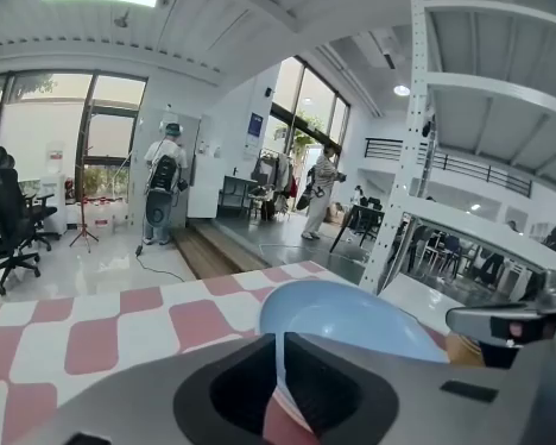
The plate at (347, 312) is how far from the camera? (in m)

Approximately 0.26 m.

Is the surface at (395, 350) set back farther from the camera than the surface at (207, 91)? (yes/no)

No.

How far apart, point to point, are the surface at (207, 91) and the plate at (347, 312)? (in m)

Approximately 3.88 m.

